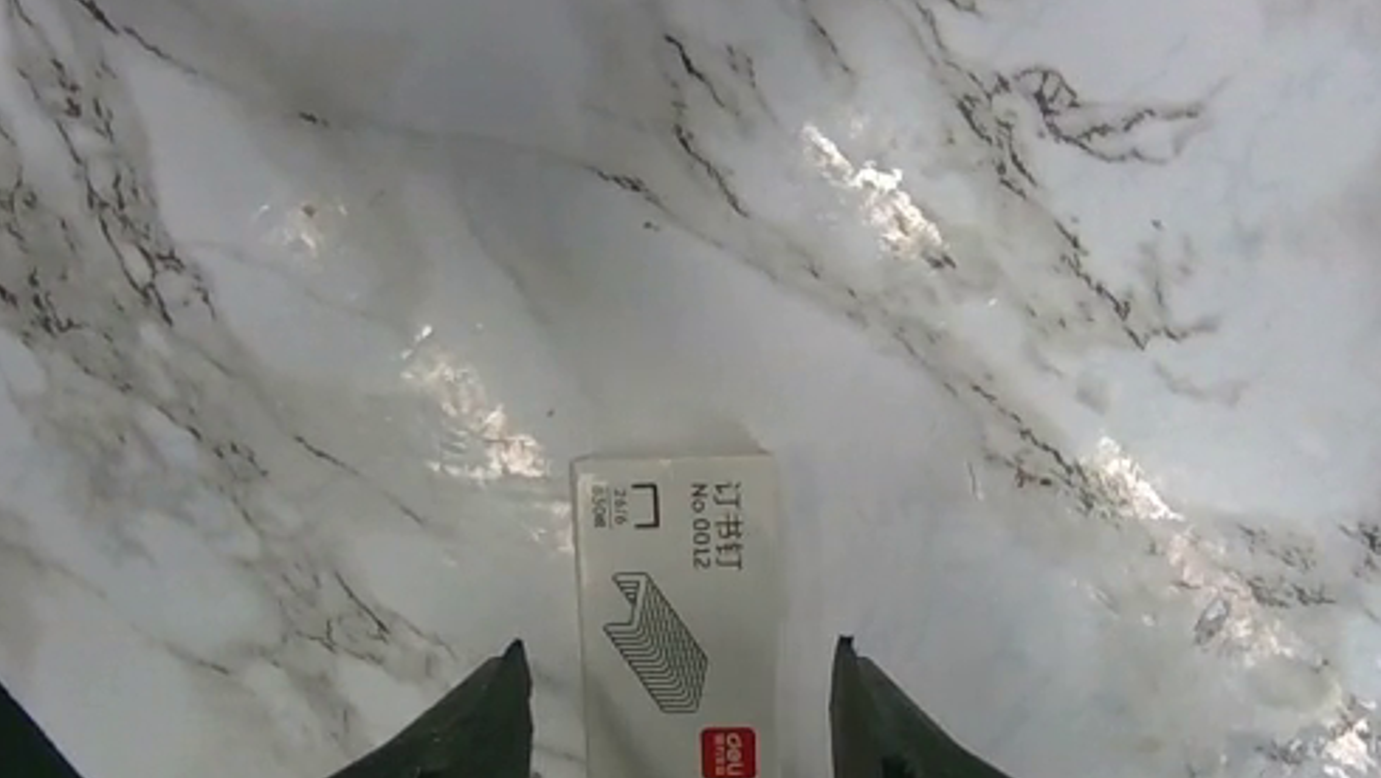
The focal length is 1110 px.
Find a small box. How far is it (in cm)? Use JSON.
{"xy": [680, 556], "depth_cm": 16.8}
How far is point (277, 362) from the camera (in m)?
0.185
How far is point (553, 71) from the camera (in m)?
0.173
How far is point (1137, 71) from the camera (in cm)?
16.5
